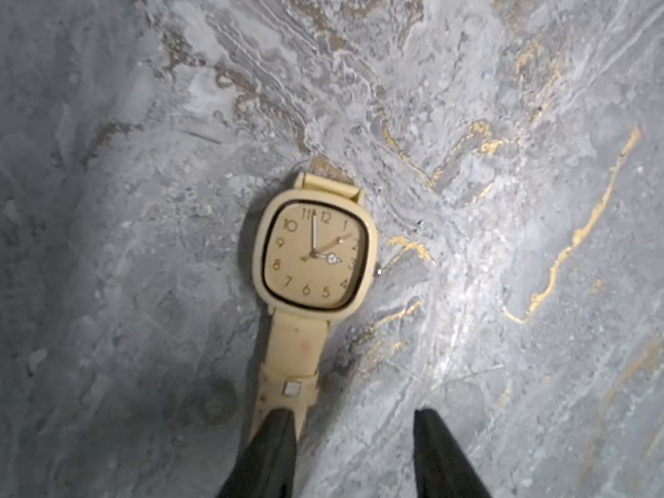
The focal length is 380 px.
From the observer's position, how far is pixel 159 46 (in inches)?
4.24

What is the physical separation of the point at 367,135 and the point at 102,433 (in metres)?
0.122

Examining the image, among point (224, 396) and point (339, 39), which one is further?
point (224, 396)

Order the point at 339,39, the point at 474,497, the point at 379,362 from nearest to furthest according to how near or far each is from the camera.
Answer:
the point at 474,497 → the point at 339,39 → the point at 379,362

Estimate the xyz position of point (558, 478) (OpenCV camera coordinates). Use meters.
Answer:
(0.083, 0.077, 0.140)

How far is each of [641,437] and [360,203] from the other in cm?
13.1

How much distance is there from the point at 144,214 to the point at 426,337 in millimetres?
95

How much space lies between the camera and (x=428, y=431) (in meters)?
0.085

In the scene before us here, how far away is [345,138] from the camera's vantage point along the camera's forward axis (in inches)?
4.47

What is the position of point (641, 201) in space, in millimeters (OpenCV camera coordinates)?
(103, -15, 119)

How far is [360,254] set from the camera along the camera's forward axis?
11.2 centimetres

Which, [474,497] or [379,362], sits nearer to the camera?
[474,497]

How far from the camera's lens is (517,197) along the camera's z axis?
11.8 centimetres

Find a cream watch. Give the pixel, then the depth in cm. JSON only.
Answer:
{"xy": [307, 278], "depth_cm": 11.3}

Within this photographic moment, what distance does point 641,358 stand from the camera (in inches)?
5.15

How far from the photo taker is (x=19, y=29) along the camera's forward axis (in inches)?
4.19

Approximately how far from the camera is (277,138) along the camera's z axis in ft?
0.372

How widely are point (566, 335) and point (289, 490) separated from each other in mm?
99
